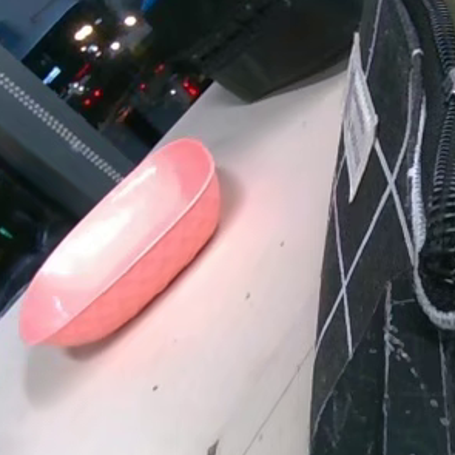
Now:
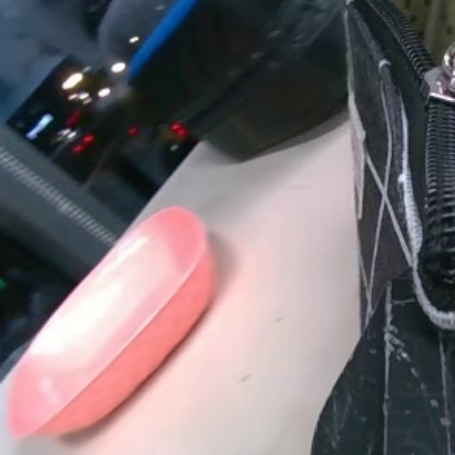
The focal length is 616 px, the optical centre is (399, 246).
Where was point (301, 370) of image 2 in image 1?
[302, 286]
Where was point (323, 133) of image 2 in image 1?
[332, 75]
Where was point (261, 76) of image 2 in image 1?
[275, 13]
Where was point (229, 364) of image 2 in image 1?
[233, 284]
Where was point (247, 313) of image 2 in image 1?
[252, 238]
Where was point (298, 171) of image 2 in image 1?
[307, 108]
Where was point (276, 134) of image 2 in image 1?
[288, 75]
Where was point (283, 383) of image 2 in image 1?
[284, 298]
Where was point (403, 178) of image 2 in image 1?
moved
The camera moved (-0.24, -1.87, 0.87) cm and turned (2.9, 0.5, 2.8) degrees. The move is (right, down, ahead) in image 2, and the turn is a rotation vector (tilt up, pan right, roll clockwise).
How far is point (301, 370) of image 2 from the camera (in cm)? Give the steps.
Same point in image 1: (302, 286)
Lens distortion: small
With the camera's turn undone = (302, 286) rotated by (-2.9, -0.5, -2.8) degrees = (299, 322)
Disparity in y = 322 − 370 = -48 px
Pixels from centre = 322 − 246 = 76 px
Depth = (focal length × move down − pixels from centre × move ahead) / disparity = (616 × (-1.87) − 76 × 0.87) / (-48) = (-1151.92 − 66.12) / (-48) = -1218.04 / (-48) = 25.4 cm
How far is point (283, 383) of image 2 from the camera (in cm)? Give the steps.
Same point in image 1: (284, 298)
Lens distortion: small
With the camera's turn undone = (284, 298) rotated by (-2.9, -0.5, -2.8) degrees = (281, 335)
Disparity in y = 335 − 383 = -48 px
Pixels from centre = 335 − 246 = 89 px
Depth = (focal length × move down − pixels from centre × move ahead) / disparity = (616 × (-1.87) − 89 × 0.87) / (-48) = (-1151.92 − 77.43) / (-48) = -1229.35 / (-48) = 25.6 cm
